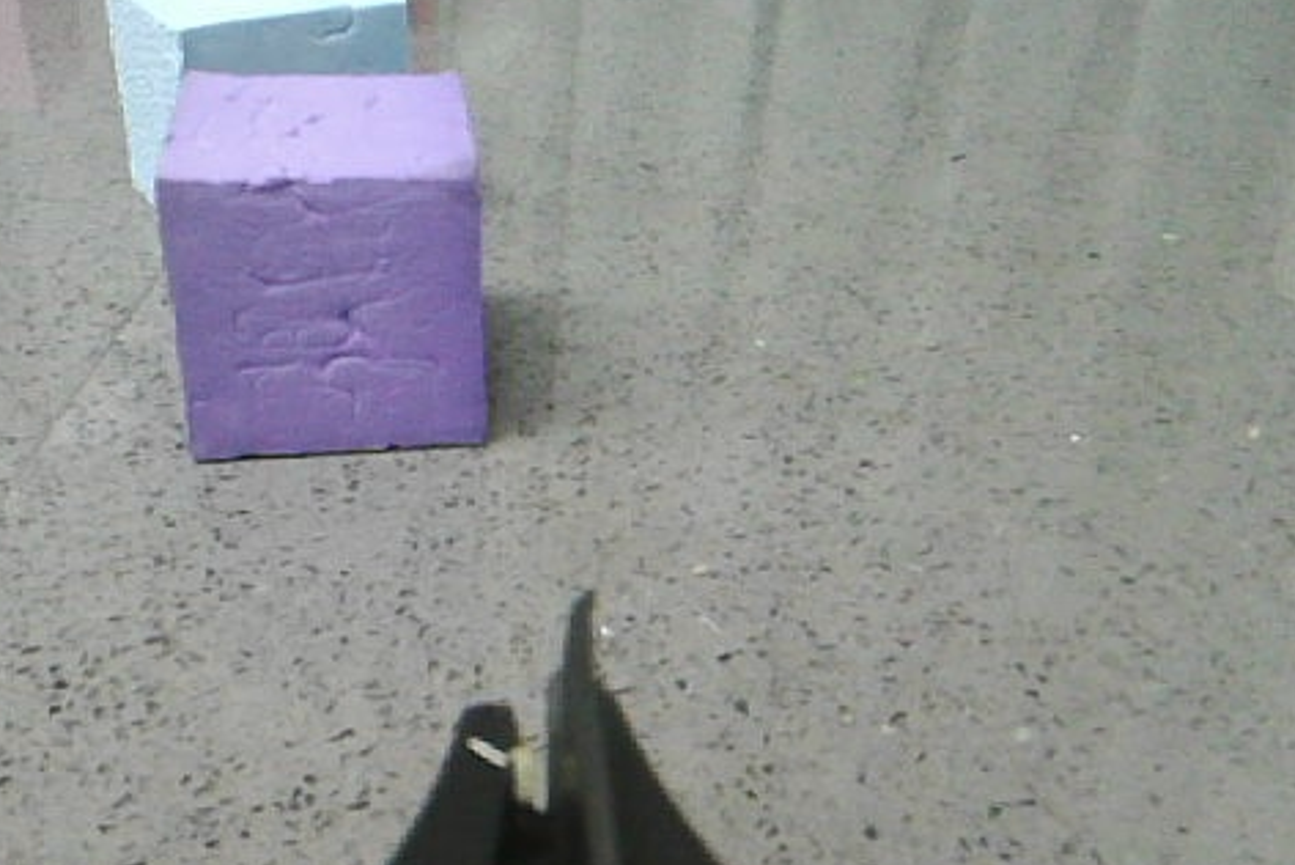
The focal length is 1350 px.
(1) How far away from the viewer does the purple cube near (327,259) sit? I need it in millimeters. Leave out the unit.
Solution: 250
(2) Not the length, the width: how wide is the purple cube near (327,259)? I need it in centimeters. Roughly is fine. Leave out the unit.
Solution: 6
